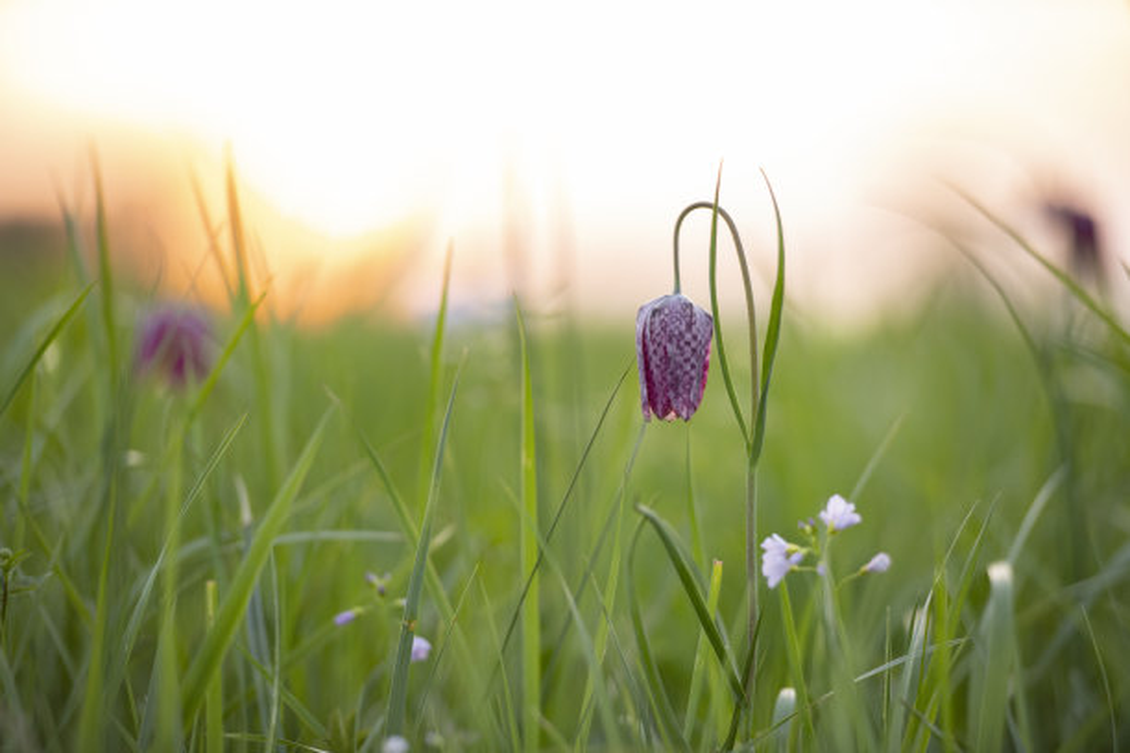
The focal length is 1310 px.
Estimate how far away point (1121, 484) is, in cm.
57.7
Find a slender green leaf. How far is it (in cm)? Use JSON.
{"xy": [246, 580], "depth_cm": 33.5}
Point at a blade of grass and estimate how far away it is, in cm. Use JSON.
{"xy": [418, 585], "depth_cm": 36.3}
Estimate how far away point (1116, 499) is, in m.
0.565
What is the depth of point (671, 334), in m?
0.402
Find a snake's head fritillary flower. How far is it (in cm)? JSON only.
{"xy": [673, 357], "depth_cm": 40.3}
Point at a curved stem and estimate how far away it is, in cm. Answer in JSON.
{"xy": [715, 307], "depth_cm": 35.9}
